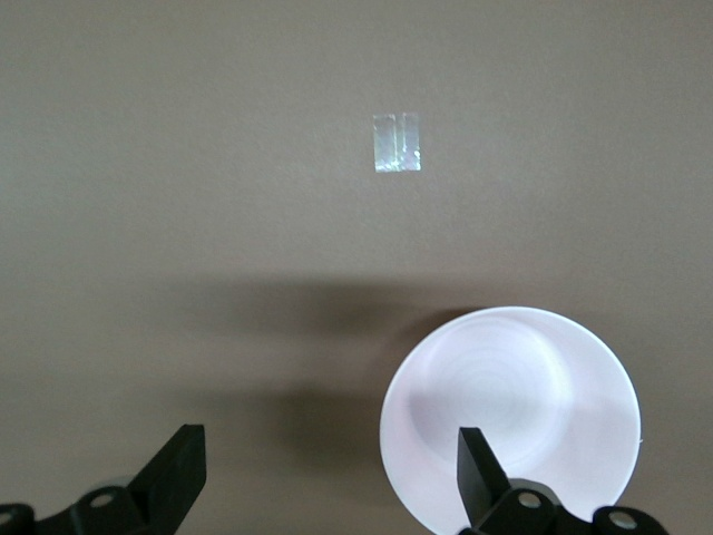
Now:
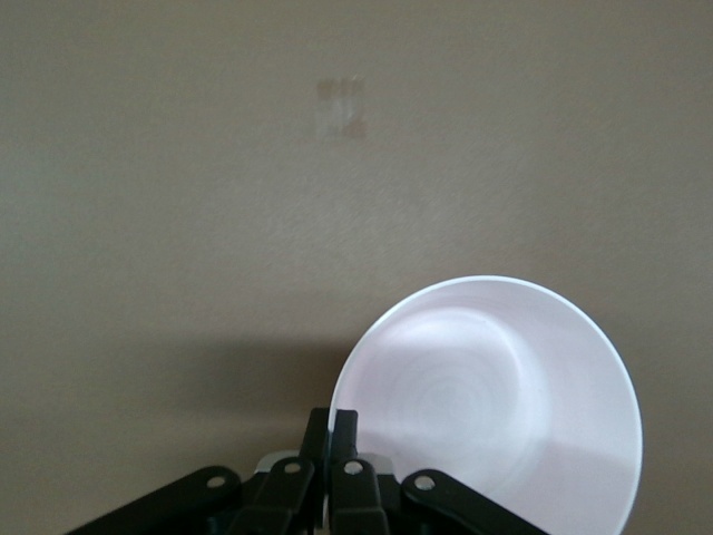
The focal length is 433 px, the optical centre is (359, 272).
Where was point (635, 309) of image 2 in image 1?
[652, 312]
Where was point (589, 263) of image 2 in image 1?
[614, 274]
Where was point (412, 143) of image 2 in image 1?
[461, 172]
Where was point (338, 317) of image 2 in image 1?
[397, 324]
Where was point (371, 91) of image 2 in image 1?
[423, 125]
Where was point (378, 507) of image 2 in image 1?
on the gripper
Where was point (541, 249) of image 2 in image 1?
[573, 262]
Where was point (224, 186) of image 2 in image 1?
[296, 215]
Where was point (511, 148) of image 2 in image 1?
[549, 174]
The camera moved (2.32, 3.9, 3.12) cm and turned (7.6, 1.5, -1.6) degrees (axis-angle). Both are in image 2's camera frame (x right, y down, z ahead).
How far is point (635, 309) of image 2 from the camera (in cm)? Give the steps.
Match in image 1: (652, 312)
Lens distortion: small
Corrected for the turn = (652, 312) rotated by (-7.6, -1.5, 1.6) degrees = (640, 378)
Parallax in y = 378 - 309 = 69 px
Pixels from centre = 378 - 272 = 106 px
Depth = (focal length · move down - pixels from centre · move ahead) / parallax = (433 · 3.9 - 106 · 3.12) / 69 = (1688.7 - 330.72) / 69 = 1357.98 / 69 = 19.7 cm
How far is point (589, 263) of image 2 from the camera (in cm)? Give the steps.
Match in image 1: (614, 274)
Lens distortion: small
Corrected for the turn = (614, 274) rotated by (-7.6, -1.5, 1.6) degrees = (601, 338)
Parallax in y = 338 - 263 = 75 px
Pixels from centre = 338 - 272 = 66 px
Depth = (focal length · move down - pixels from centre · move ahead) / parallax = (433 · 3.9 - 66 · 3.12) / 75 = (1688.7 - 205.92) / 75 = 1482.78 / 75 = 19.8 cm
